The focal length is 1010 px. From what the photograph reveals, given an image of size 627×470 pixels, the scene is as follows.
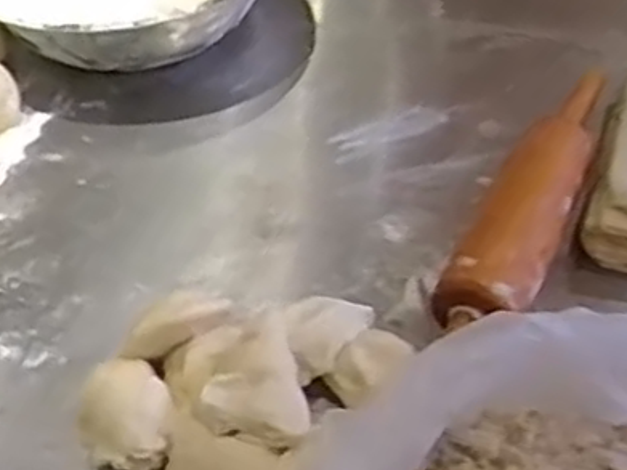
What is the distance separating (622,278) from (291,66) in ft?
1.06

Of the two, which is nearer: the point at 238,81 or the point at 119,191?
the point at 119,191

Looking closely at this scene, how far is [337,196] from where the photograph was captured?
27.53 inches

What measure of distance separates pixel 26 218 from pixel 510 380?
0.38 meters

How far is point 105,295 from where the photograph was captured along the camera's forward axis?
0.64 meters

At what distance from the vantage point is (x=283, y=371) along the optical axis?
54.0 cm

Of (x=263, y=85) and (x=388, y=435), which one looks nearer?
(x=388, y=435)

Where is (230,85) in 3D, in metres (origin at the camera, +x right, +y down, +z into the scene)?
(-0.066, -0.119, 0.799)

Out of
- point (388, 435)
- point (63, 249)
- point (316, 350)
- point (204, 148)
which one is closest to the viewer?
point (388, 435)

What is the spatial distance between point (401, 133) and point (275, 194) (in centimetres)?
11.0

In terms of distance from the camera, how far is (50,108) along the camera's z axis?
2.571 ft

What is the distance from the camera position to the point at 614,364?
460mm

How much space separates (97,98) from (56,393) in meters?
0.28

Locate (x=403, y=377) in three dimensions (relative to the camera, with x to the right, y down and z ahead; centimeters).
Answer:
(4.2, 6.7, 47.2)

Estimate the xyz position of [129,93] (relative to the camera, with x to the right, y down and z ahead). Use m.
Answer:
(-0.146, -0.112, 0.794)

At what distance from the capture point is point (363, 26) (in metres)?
0.82

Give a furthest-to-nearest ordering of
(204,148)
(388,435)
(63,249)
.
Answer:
(204,148), (63,249), (388,435)

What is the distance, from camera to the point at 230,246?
0.67 m

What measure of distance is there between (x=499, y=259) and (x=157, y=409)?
0.682 feet

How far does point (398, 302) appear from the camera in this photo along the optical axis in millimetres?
621

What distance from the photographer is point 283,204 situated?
69.4cm

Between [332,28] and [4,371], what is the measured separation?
391mm
